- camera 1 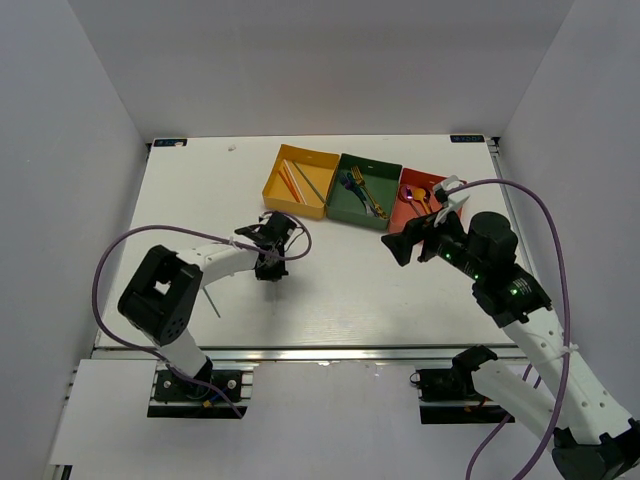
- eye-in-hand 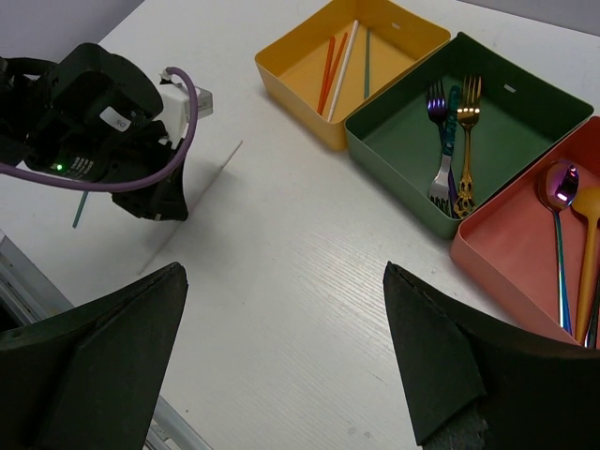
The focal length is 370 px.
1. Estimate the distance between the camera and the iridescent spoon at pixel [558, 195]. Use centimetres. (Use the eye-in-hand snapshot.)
around 39.5 cm
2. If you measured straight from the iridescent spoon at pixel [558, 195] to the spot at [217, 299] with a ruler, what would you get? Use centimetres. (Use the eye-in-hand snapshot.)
around 40.2 cm
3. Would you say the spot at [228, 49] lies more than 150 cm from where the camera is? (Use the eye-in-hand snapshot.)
no
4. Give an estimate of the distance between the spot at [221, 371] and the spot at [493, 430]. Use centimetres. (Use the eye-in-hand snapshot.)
around 37.6 cm
